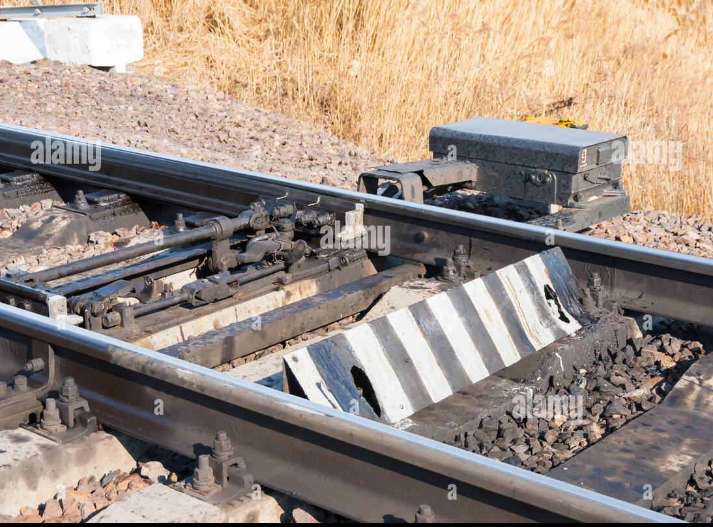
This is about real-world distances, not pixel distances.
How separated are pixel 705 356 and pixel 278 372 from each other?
1.73 meters

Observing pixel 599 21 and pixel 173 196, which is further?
pixel 599 21

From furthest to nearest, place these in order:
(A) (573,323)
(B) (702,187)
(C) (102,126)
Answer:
(C) (102,126), (B) (702,187), (A) (573,323)

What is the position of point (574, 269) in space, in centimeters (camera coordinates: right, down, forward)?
(102, 3, 430)

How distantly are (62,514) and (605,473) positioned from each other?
68.8 inches

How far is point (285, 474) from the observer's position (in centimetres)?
283

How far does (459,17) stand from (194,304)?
6.91 m

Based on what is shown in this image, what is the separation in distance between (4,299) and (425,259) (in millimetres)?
2025

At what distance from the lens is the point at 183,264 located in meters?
4.78

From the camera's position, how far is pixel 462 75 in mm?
9435

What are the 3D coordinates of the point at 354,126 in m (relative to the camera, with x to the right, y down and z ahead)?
(-0.02, -1.38, 9.29)

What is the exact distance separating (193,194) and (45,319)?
2241 millimetres

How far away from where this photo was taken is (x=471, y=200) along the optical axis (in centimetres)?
678

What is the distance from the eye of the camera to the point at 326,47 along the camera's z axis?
1085 cm

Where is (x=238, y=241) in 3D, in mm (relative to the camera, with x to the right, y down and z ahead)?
(-623, -115, 4832)

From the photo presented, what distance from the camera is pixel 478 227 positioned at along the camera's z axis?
4.49 m

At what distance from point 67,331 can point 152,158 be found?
2.67m

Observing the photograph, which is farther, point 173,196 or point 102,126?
point 102,126

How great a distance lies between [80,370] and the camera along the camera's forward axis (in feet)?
11.0

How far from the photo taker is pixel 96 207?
19.0 ft

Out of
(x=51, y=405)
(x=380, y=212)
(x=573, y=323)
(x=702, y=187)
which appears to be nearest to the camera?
(x=51, y=405)

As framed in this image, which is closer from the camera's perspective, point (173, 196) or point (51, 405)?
point (51, 405)

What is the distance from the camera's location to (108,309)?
3949 mm
